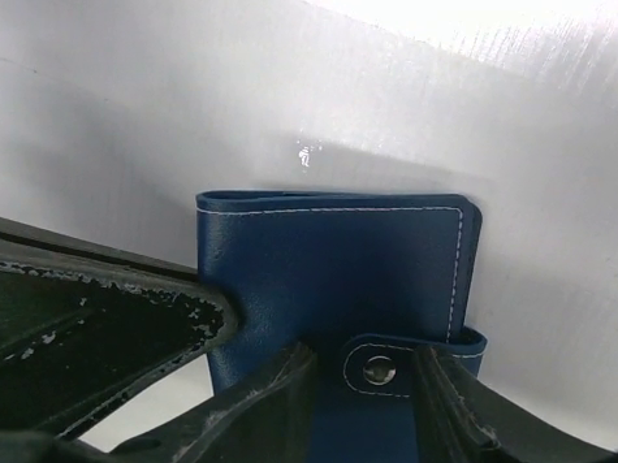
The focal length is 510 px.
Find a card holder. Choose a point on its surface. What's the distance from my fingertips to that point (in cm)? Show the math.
Where the fingertips would meet: at (364, 356), depth ≈ 14.9 cm
Card holder: at (358, 277), depth ≈ 14.5 cm
Forward = object depth − fingertip depth = 14.5 − 14.9 = -0.4 cm
Right of the fingertips ≈ -0.2 cm
Down from the fingertips ≈ -2.3 cm
Straight-line distance = √(forward² + right² + down²) = √((-0.4)² + (-0.2)² + (-2.3)²) = 2.3 cm
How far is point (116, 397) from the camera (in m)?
0.128
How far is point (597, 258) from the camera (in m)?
0.149
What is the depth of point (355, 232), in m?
0.140
